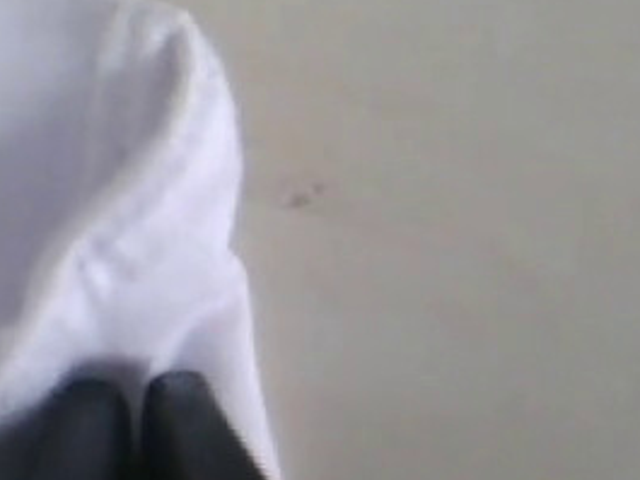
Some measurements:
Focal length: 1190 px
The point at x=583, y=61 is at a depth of 12.7 centimetres.
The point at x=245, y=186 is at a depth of 12.9 centimetres.
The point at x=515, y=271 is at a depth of 12.7 centimetres.
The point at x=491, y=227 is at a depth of 12.8 centimetres.
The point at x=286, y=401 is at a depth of 12.9 centimetres.
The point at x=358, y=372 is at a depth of 12.8 centimetres.
